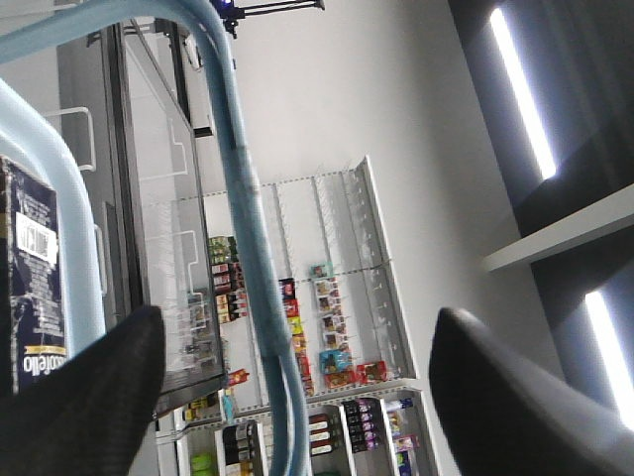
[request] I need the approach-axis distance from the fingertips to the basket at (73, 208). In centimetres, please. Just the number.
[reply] 16.5
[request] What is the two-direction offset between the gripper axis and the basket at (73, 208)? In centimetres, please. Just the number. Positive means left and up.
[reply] (12.9, -2.7)
